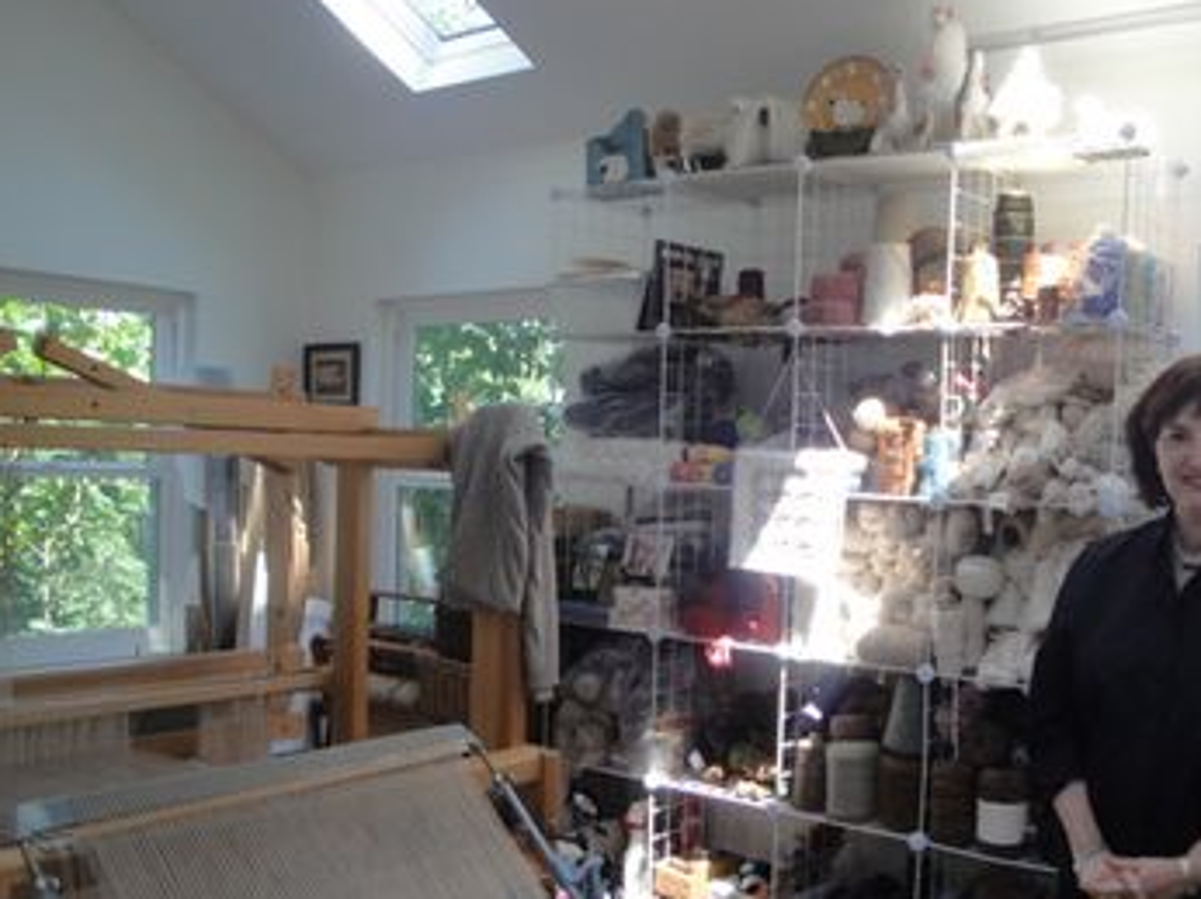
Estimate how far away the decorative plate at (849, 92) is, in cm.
271.7
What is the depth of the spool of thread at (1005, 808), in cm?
246.5
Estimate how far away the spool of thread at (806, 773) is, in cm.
274.4
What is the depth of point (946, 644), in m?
2.539
